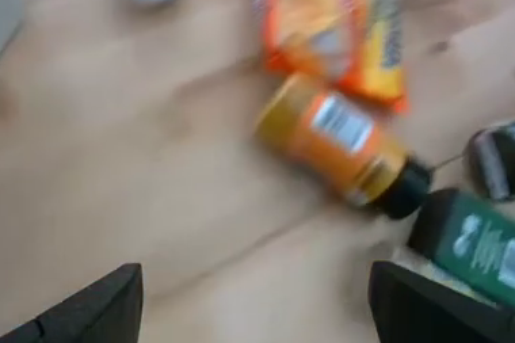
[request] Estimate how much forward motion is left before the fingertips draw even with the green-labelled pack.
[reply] 16.7 cm
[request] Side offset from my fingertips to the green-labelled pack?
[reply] right 16.9 cm
